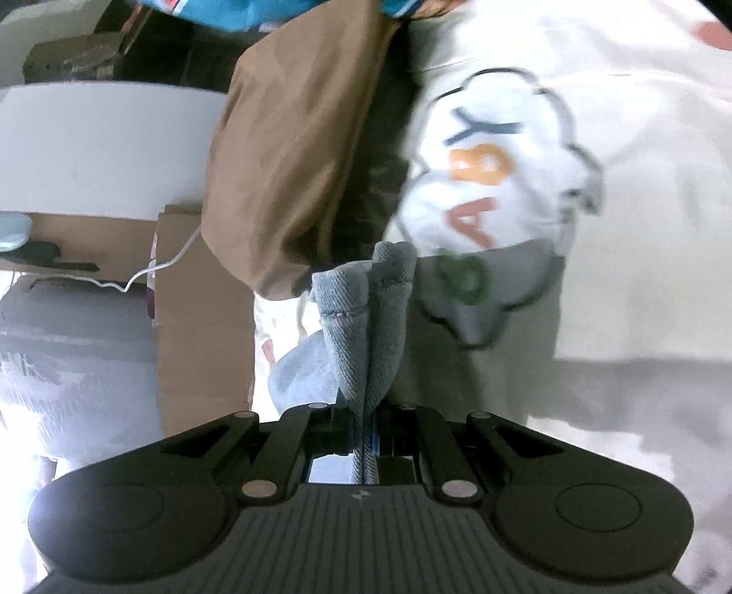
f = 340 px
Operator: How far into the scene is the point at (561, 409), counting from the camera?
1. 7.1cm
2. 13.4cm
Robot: 2. 13.4cm
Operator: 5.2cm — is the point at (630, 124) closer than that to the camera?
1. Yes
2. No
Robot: 2. No
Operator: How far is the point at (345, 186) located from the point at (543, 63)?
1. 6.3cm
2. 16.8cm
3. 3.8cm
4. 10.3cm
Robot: 2. 16.8cm
